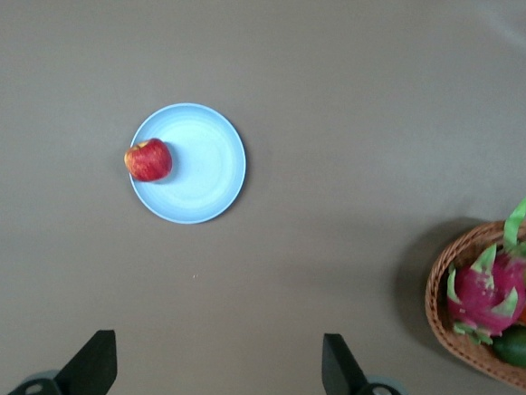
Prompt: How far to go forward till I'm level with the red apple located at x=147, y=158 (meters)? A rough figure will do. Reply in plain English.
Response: Ignoring sideways offset, the red apple located at x=147, y=158 is ahead of the fingertips along the gripper's pointing direction by 0.39 m.

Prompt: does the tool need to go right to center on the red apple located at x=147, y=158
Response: No

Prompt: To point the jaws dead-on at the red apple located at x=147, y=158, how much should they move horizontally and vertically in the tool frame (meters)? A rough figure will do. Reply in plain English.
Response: The alignment correction needed for the red apple located at x=147, y=158 in the end effector's frame is 0.14 m left and 0.13 m up.

